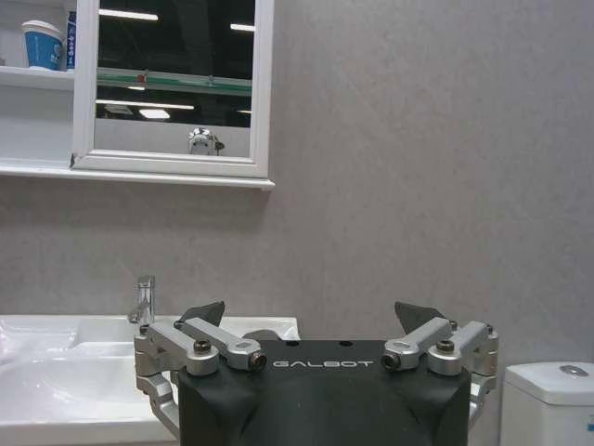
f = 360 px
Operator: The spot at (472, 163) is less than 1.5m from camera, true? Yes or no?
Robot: Yes
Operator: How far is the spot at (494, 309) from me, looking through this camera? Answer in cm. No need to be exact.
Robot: 112cm
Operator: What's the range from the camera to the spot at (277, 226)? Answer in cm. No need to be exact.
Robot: 102cm
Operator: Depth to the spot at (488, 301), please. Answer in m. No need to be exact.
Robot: 1.12m
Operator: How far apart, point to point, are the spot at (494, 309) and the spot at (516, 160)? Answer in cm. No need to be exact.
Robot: 47cm
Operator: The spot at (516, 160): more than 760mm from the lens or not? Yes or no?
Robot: Yes
